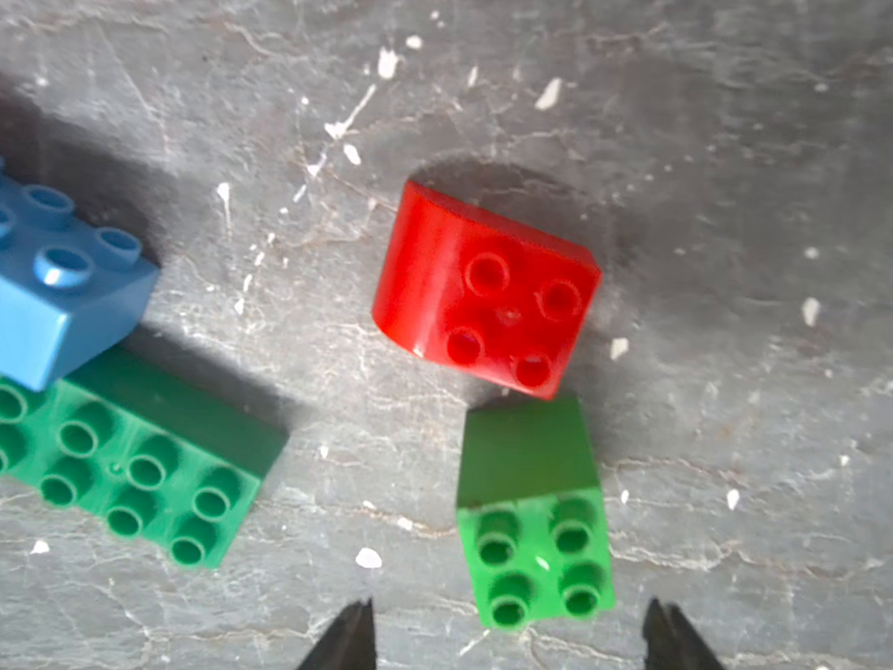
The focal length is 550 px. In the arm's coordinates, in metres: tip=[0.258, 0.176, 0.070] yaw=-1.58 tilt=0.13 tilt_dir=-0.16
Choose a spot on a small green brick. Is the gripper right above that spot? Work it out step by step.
Small green brick: at (534, 530)
Going straight down, the gripper lands at: (520, 538)
Error right in the image ≈ 0.003 m
Error up in the image ≈ 0.001 m
Image right, in the arm's axes = (cos(yaw), sin(yaw)) = (cos(-1.58), sin(-1.58)) = (-0.009, -1.000)
Image up, in the arm's axes = (-sin(yaw), cos(yaw)) = (1.000, -0.009)
Move = error right × image right + error up × image up = 0.003 × (-0.009, -1.000) + 0.001 × (1.000, -0.009) = (0.001, -0.003) m
Goal = tip + move = (0.258, 0.176) + (0.001, -0.003) = (0.259, 0.173) m
Distance to move = √(0.001² + (-0.003)²) = 0.003 m
Lined up (within 0.02 m)? 0.003 < 0.02, so yes
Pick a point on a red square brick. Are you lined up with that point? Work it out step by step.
Red square brick: at (489, 291)
Going straight down, the gripper lands at: (520, 538)
Error right in the image ≈ -0.007 m
Error up in the image ≈ 0.047 m
Image right, in the arm's axes = (cos(yaw), sin(yaw)) = (cos(-1.58), sin(-1.58)) = (-0.009, -1.000)
Image up, in the arm's axes = (-sin(yaw), cos(yaw)) = (1.000, -0.009)
Move = error right × image right + error up × image up = -0.007 × (-0.009, -1.000) + 0.047 × (1.000, -0.009) = (0.047, 0.007) m
Goal = tip + move = (0.258, 0.176) + (0.047, 0.007) = (0.305, 0.183) m
Distance to move = √(0.047² + 0.007²) = 0.048 m
Lined up (within 0.02 m)? 0.048 ≥ 0.02, so no
